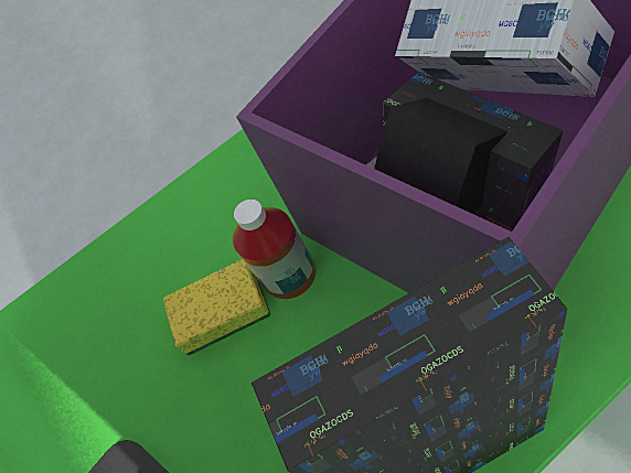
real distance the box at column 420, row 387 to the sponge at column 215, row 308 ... 41.2 cm
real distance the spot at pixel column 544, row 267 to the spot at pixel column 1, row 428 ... 64.7 cm
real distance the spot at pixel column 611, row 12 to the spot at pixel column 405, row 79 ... 25.5 cm
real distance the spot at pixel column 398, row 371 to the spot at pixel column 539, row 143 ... 32.3 cm
